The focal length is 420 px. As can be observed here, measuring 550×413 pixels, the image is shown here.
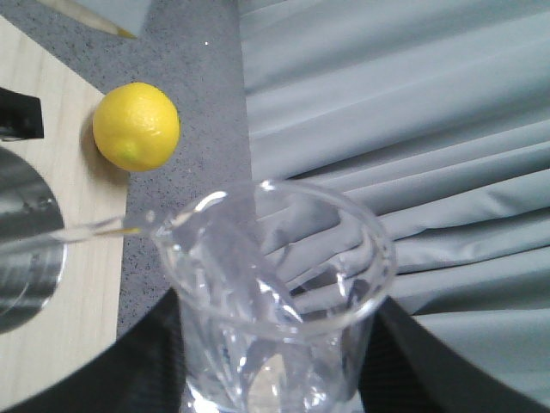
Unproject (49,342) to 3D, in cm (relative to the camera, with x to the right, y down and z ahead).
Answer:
(-14.3, 9.1, 26.6)

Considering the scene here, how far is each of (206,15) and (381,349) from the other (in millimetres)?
687

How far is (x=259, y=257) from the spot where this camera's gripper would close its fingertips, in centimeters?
1.6

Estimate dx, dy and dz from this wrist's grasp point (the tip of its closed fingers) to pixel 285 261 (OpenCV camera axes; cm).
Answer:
(0.2, -1.3, 0.6)

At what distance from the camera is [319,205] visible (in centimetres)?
10.9

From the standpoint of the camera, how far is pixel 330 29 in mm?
735

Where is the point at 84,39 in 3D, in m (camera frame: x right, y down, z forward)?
(-0.177, -0.144, 0.388)

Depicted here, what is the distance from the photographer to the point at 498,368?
51.4 cm

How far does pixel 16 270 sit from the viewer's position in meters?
0.116

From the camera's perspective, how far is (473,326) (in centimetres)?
51.0

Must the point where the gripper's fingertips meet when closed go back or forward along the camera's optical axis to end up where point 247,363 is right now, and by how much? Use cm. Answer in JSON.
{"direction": "back", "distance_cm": 3.4}

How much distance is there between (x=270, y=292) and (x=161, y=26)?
50.1 cm

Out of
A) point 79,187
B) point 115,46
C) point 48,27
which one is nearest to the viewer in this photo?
point 79,187

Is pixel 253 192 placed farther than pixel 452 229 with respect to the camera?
No

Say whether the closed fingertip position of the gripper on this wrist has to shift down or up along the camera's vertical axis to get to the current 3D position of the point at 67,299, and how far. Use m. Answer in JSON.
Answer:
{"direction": "down", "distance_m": 0.037}

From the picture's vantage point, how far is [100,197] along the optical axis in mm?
333

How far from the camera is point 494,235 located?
0.540 metres

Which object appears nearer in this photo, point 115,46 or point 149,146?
point 149,146

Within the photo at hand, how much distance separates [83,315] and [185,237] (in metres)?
0.239

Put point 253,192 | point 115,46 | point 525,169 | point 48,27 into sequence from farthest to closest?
point 525,169, point 115,46, point 48,27, point 253,192

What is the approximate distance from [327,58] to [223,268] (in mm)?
695

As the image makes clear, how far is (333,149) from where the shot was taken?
0.666 metres

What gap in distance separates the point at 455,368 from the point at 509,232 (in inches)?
20.73

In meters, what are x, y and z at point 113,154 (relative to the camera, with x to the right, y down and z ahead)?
(-0.122, -0.032, 0.313)

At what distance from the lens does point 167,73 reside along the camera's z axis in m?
0.514

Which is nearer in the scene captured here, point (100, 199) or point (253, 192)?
point (253, 192)

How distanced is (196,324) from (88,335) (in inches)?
9.54
